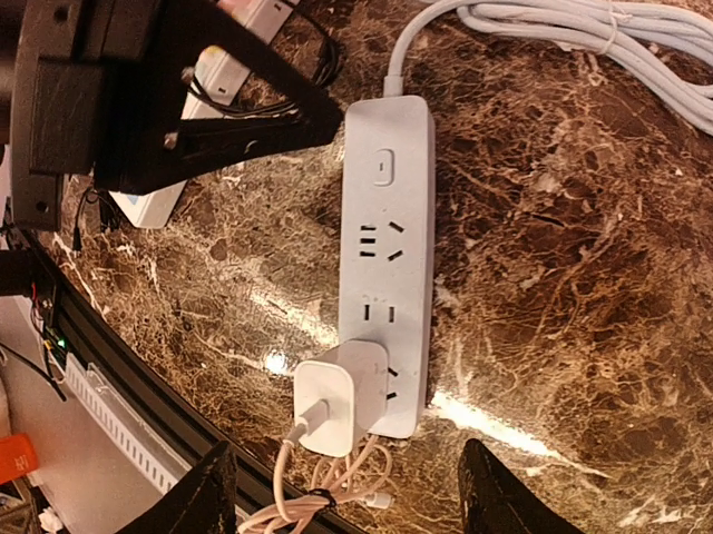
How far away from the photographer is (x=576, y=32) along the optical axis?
0.145 m

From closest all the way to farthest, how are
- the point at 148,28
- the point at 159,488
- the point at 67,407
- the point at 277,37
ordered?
the point at 148,28 < the point at 277,37 < the point at 159,488 < the point at 67,407

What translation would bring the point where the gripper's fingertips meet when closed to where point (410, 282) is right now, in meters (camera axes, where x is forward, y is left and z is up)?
(0.083, -0.030, 0.045)

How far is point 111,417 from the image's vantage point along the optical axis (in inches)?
12.85

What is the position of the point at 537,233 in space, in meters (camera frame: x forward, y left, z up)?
(0.177, -0.097, 0.018)

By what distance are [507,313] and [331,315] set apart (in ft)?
0.330

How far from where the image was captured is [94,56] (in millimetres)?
59

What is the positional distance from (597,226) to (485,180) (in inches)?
2.53

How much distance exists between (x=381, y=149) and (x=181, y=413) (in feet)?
0.848

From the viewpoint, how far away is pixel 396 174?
7.00 inches

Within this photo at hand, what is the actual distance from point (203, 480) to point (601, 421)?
19.4 cm

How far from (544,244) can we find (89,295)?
408mm

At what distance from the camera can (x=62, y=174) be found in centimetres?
6.9

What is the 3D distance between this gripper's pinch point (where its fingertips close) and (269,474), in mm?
192

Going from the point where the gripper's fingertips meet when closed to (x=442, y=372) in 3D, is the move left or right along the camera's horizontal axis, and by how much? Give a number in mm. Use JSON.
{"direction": "right", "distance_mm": 52}

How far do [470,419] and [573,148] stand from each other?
0.156 meters

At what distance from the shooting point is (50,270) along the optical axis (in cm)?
37.4

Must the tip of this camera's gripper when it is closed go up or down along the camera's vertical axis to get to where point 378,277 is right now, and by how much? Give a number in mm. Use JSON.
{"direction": "up", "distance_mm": 47}

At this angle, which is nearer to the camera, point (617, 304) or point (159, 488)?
point (617, 304)

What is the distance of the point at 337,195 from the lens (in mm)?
221

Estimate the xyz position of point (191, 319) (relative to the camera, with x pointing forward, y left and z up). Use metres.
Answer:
(0.273, 0.118, -0.040)

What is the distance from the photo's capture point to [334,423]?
0.147 meters

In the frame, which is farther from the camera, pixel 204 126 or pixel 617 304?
pixel 617 304

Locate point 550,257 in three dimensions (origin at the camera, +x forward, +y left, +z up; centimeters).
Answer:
(17.4, -10.3, 0.5)

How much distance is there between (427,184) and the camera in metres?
0.173

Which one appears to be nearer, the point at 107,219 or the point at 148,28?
the point at 148,28

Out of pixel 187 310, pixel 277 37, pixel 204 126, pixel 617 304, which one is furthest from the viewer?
pixel 187 310
